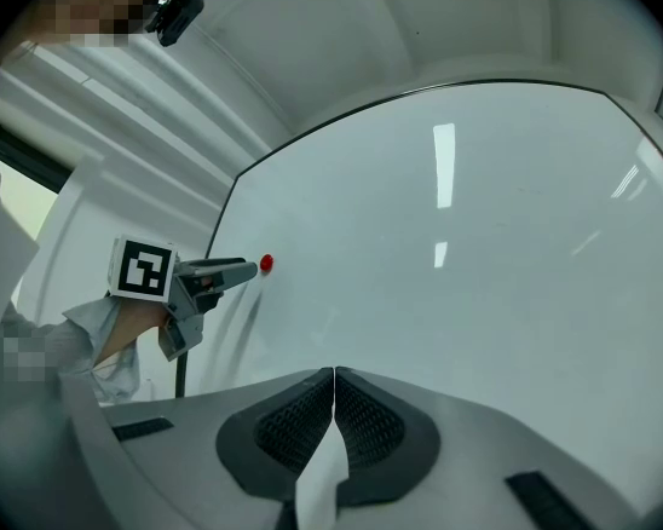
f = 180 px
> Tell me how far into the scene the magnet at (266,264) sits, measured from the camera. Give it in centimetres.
roughly 30.9 cm
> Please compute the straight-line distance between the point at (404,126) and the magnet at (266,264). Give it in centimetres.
roughly 35.8 cm
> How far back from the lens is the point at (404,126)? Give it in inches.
roughly 11.2 in
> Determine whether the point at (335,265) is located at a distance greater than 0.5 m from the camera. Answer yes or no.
no
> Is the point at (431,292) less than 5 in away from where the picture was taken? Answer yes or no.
no
